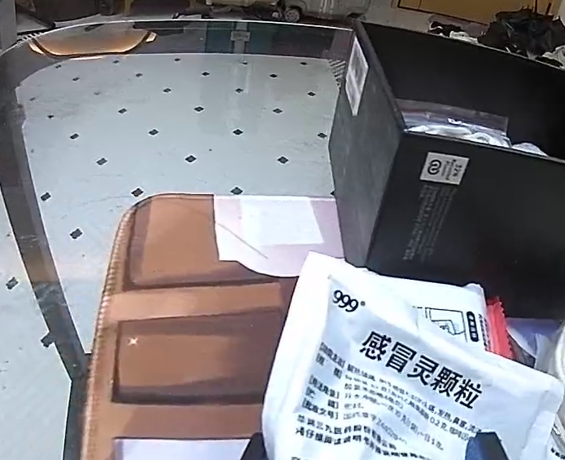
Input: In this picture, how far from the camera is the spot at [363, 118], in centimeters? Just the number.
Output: 18.3
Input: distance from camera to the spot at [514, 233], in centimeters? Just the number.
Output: 15.1
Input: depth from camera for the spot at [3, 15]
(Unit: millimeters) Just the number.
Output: 918
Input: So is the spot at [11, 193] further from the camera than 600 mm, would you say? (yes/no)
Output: No
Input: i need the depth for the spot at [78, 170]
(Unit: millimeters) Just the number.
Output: 258
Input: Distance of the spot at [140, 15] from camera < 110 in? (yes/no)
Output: Yes
